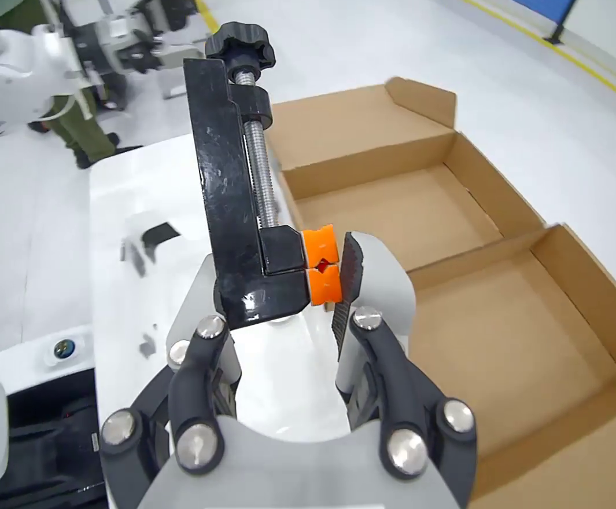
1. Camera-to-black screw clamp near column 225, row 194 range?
approx. 116 mm
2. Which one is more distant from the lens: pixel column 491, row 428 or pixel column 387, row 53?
pixel column 387, row 53
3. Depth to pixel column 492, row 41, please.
approx. 1812 mm
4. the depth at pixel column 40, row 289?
approx. 1141 mm
